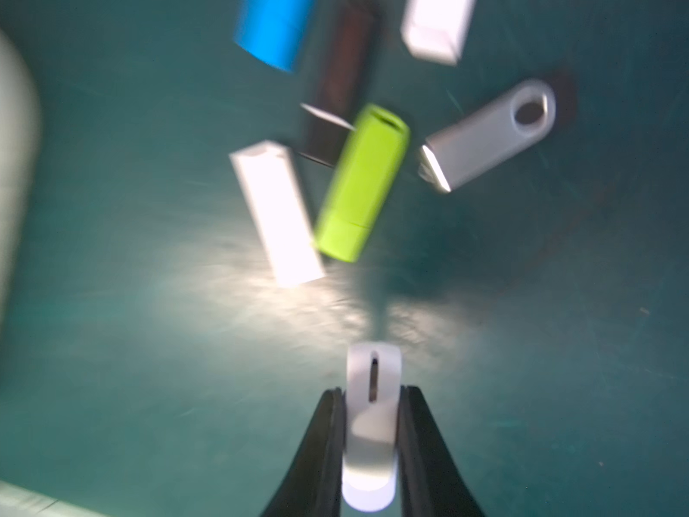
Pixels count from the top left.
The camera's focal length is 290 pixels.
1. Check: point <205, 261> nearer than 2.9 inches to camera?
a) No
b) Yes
a
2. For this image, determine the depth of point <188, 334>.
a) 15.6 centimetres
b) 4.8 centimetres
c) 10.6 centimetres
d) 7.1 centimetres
a
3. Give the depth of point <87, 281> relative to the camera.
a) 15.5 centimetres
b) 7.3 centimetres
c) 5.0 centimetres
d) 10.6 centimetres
a
